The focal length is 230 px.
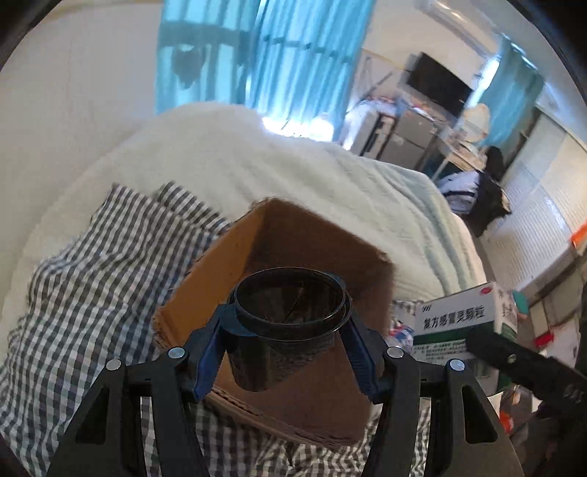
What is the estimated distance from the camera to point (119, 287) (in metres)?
0.268

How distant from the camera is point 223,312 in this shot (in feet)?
0.332

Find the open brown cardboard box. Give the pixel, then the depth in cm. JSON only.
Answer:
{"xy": [323, 404], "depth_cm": 26.2}

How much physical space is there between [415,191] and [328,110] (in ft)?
5.524

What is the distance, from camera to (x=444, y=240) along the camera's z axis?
593mm

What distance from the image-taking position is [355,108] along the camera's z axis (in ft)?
5.848

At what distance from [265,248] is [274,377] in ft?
1.029

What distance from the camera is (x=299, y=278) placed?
0.125 m

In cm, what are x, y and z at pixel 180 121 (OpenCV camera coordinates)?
(-31.5, -38.7, 54.0)

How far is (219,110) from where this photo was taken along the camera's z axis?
0.622 metres

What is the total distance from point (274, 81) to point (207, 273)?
2.267m

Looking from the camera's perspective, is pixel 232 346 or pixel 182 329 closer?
pixel 232 346

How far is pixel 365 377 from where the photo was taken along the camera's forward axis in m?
0.070

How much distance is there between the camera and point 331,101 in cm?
182.8

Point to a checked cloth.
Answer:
[91, 287]

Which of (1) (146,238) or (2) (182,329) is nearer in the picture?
(2) (182,329)

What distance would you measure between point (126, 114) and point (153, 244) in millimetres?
488

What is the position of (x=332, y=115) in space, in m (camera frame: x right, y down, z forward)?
(0.463, -1.347, 1.917)

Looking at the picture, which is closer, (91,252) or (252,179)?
(91,252)

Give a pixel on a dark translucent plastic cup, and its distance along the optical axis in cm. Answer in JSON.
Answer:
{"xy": [290, 330], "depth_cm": 8.6}
